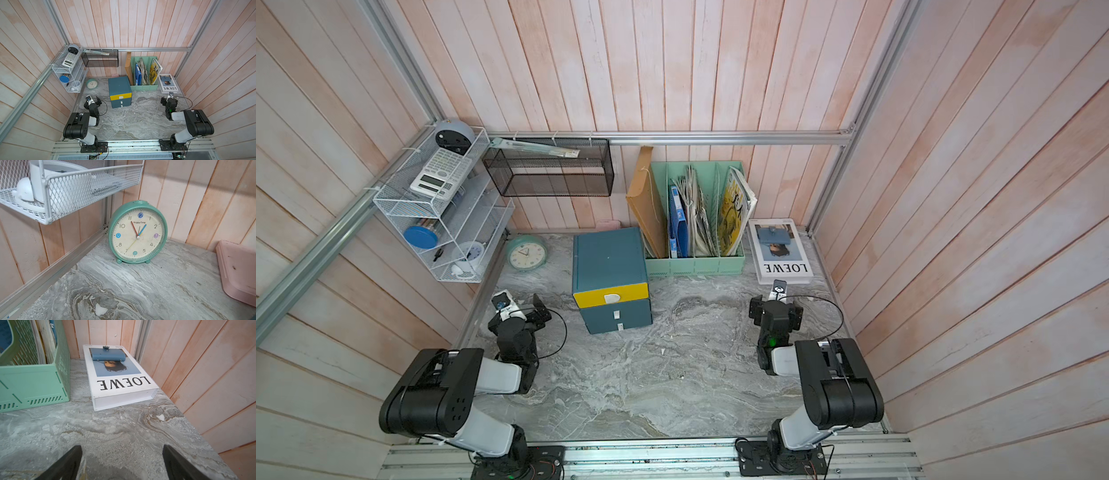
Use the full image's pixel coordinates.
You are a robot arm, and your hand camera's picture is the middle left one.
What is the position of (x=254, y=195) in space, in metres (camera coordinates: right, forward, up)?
(0.312, 0.374, 0.101)

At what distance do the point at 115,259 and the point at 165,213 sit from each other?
23.9cm

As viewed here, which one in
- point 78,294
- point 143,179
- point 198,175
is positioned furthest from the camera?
point 143,179

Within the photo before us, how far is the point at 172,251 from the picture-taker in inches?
15.08

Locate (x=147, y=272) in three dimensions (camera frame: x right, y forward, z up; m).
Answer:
(0.040, 0.301, -0.067)

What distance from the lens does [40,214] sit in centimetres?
16.2

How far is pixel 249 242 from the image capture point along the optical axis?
40.9 cm

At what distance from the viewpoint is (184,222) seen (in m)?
0.45

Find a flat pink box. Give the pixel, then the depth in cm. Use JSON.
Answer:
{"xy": [243, 276], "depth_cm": 28.4}

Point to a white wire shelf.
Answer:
(63, 181)

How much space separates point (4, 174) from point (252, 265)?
49.5 centimetres

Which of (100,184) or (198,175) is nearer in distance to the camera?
(100,184)

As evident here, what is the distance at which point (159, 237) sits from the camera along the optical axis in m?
0.30

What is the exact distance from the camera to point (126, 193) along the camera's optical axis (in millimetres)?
490

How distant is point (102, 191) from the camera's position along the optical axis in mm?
271

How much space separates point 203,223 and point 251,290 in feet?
0.73

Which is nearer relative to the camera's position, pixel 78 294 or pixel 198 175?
pixel 78 294

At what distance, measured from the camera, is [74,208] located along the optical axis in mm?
187

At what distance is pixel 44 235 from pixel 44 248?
30mm
